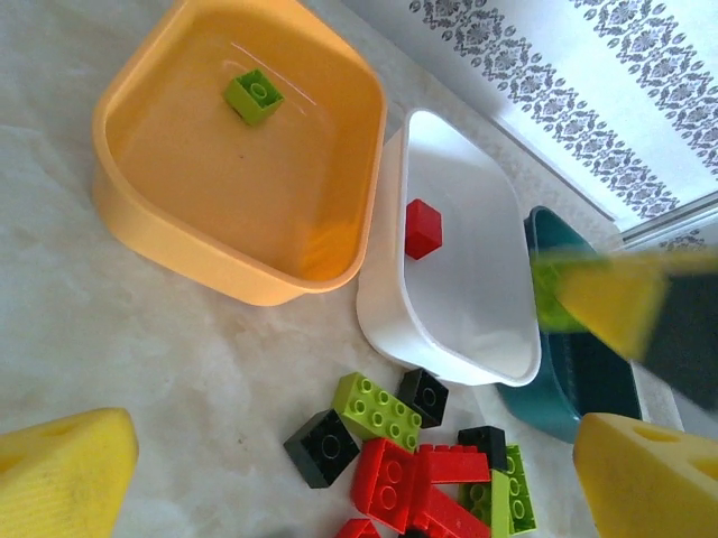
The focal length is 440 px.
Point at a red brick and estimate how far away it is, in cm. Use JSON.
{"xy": [422, 228], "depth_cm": 38.5}
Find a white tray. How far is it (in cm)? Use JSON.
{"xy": [471, 269], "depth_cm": 45.4}
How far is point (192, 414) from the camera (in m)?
0.240
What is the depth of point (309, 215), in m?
0.347
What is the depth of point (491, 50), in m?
0.598
